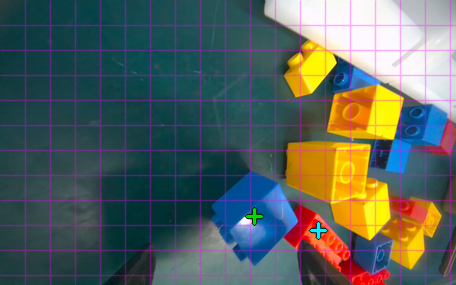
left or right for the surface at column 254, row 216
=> right
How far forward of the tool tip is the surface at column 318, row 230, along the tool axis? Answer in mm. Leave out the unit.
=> 25
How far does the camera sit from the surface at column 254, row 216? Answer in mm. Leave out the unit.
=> 91
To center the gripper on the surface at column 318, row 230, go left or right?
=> right
